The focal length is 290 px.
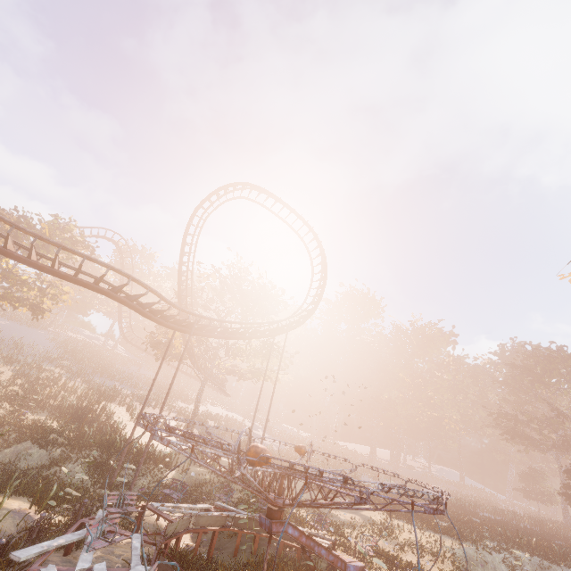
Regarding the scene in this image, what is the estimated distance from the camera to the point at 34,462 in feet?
49.6

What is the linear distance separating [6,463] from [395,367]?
63.7 meters

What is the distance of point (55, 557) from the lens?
8.43 meters

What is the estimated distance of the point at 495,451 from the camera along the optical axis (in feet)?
211

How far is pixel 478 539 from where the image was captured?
66.9 feet

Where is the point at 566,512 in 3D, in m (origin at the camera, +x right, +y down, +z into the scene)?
(42.14, 34.10, 42.88)

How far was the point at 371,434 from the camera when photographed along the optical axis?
199 ft

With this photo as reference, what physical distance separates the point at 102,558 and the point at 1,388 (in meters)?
22.7

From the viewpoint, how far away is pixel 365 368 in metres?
64.6

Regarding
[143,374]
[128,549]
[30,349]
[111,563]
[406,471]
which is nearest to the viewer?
[111,563]

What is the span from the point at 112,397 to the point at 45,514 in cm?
2760

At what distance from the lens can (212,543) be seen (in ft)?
35.5

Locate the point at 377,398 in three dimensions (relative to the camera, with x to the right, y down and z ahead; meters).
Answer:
(18.76, 22.93, 58.00)

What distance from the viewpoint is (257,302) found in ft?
102

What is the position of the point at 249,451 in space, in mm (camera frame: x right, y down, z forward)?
(-810, 3731, 6402)

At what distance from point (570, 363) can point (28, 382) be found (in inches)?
2925

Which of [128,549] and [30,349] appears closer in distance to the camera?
[128,549]

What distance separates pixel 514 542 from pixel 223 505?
2466 centimetres

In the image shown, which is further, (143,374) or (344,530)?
(143,374)

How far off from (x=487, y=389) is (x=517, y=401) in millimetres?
17507

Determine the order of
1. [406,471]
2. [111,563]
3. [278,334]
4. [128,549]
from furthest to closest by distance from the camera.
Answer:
[406,471], [278,334], [128,549], [111,563]

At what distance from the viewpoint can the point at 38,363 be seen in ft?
111

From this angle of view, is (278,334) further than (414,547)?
Yes
